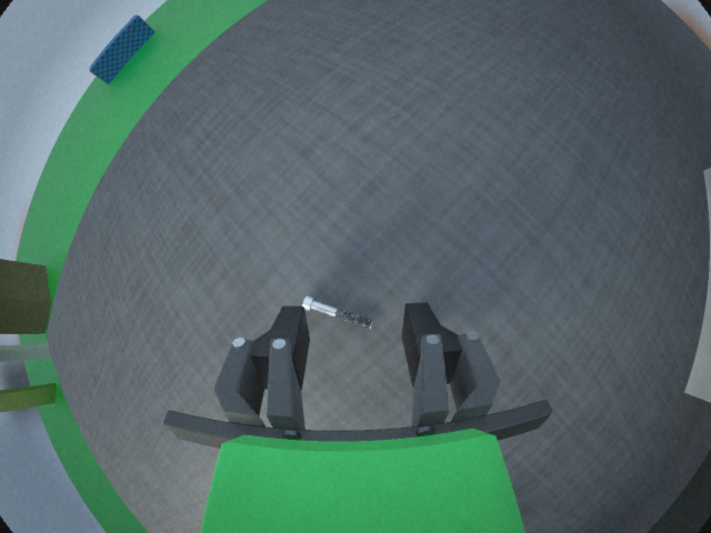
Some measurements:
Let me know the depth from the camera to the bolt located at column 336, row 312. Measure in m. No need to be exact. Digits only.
0.13
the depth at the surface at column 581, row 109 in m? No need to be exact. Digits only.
0.12
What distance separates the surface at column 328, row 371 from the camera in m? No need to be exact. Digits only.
0.13
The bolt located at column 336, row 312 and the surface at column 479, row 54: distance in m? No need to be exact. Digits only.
0.19
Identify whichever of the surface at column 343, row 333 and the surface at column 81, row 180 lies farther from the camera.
surface at column 81, row 180
